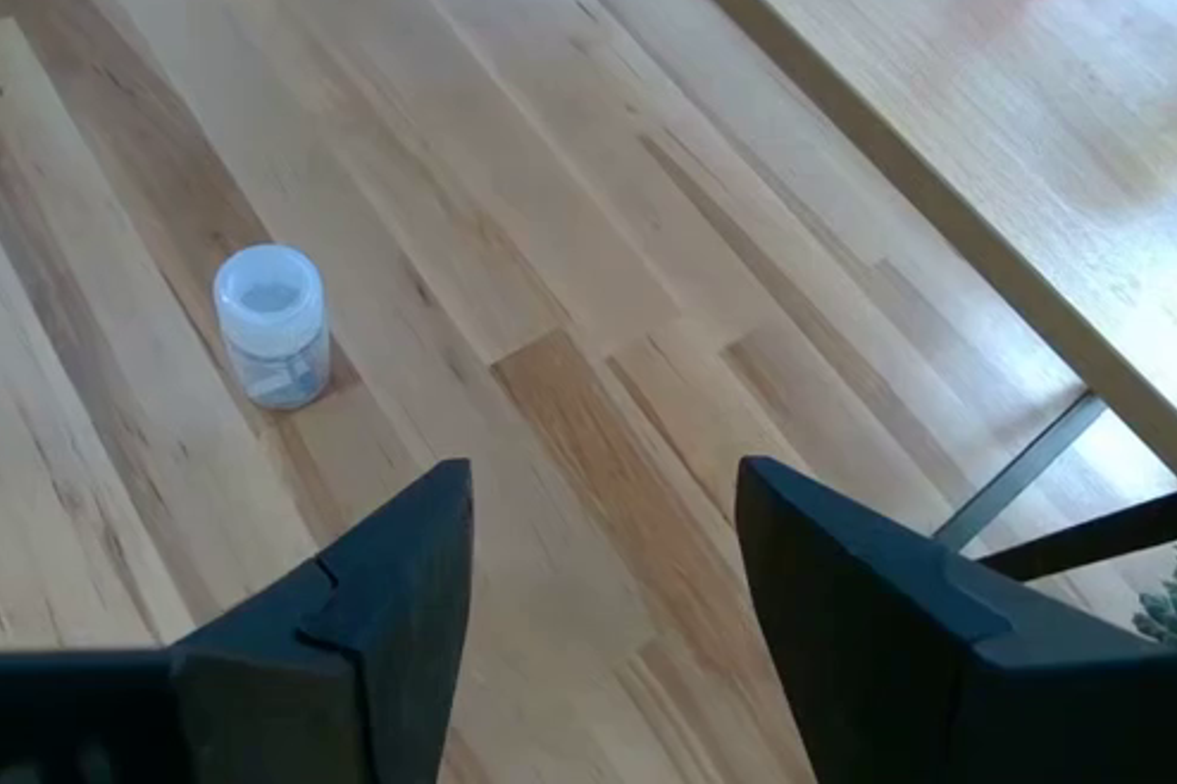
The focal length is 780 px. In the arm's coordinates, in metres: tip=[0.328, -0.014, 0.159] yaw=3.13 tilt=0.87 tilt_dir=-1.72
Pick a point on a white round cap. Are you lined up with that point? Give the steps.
White round cap: pixel (268, 275)
Going straight down, the gripper lands at: (493, 660)
Gap right in the picture: about -0.080 m
Gap up in the picture: about 0.101 m
Picture right, in the arm's axes = (cos(yaw), sin(yaw)) = (cos(3.13), sin(3.13)) = (-1.000, 0.012)
Picture up, in the arm's axes = (-sin(yaw), cos(yaw)) = (-0.012, -1.000)
Move = gap right * picture right + gap up * picture up = -0.080 * (-1.000, 0.012) + 0.101 * (-0.012, -1.000) = (0.079, -0.102) m
Target = tip + move = (0.328, -0.014) + (0.079, -0.102) = (0.407, -0.116) m
Length of the move = sqrt(0.079^2 + (-0.102)^2) = 0.129 m
Lined up (within 0.02 m)? 0.129 >= 0.02, so no
